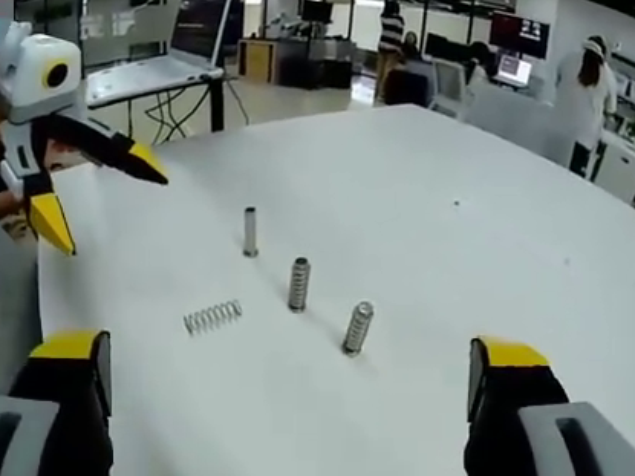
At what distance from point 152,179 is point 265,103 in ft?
12.354

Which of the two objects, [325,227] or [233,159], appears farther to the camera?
[233,159]

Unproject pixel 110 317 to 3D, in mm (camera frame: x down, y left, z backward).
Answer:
(82, 193, -259)

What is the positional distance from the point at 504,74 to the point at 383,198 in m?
3.130

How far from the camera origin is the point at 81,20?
340.8 centimetres

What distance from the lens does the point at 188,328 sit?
0.879 feet

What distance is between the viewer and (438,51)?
4.172 metres

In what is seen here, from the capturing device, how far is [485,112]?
1.017 metres

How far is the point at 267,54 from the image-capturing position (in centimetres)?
429.2

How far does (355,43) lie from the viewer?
15.881 feet

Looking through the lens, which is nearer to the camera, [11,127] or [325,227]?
[11,127]

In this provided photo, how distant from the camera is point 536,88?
3460mm

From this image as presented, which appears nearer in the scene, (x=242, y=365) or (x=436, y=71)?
(x=242, y=365)

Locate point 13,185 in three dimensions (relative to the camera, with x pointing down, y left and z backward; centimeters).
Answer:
(-2.9, 20.9, -14.8)

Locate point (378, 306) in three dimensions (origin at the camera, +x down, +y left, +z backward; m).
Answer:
(0.070, -0.062, -0.318)

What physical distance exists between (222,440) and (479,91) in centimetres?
127.2

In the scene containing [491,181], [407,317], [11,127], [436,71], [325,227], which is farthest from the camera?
[436,71]

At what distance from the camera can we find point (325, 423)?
8.51 inches

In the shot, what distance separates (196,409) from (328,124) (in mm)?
726

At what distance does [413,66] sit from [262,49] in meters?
2.293

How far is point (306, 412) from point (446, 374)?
12.6 centimetres

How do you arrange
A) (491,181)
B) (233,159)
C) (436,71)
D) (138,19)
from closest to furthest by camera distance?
(233,159), (491,181), (436,71), (138,19)

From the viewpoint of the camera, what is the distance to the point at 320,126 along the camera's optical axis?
30.52 inches
